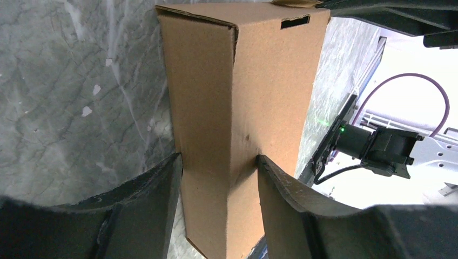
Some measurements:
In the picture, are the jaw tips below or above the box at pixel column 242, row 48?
below
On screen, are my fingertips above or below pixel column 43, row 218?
above
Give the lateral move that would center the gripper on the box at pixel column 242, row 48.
right by 12 millimetres
